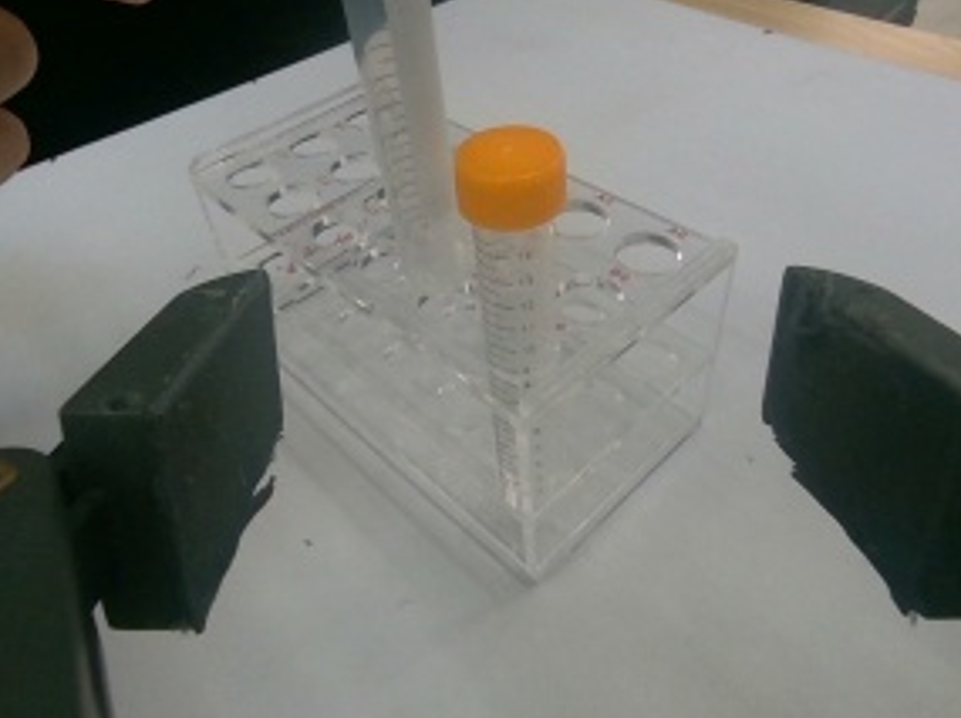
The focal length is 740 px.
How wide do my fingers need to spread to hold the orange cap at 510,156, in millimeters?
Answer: 19 mm
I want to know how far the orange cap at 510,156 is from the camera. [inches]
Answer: 5.2 in
